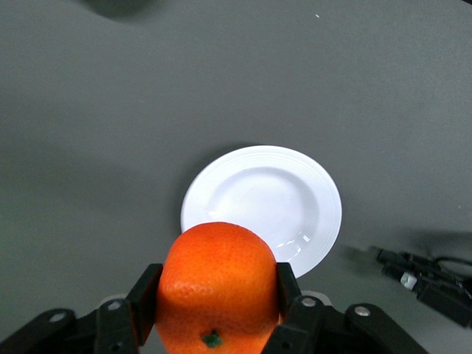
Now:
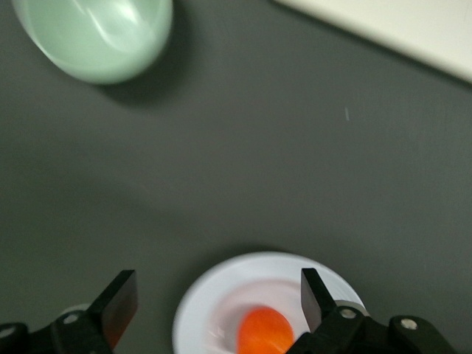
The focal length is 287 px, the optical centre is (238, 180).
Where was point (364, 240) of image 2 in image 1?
[334, 136]
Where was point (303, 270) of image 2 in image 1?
on the gripper
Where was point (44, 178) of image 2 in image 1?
[51, 103]
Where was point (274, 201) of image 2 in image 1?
[259, 108]
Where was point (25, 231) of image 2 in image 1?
[41, 154]
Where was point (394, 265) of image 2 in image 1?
[359, 155]
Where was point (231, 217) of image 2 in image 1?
[222, 125]
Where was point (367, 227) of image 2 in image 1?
[337, 124]
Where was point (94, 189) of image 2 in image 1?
[98, 110]
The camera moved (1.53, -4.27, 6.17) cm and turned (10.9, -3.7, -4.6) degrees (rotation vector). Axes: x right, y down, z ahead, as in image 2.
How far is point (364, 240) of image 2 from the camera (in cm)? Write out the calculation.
Same point in image 1: (334, 136)
Lens distortion: small
Corrected for the turn = (334, 136) rotated by (-10.9, 3.7, 4.6) degrees = (355, 199)
Disparity in y = 199 - 240 = -41 px
Pixels from centre = 199 - 180 = 19 px
Depth = (focal length × move down - pixels from centre × move ahead) / disparity = (287 × (-4.27) - 19 × 6.17) / (-41) = (-1225.49 - 117.23) / (-41) = -1342.72 / (-41) = 32.7 cm
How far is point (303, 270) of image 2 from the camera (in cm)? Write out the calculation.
Same point in image 1: it moves with the camera, so can't triangulate
Depth ≈ 14.5 cm
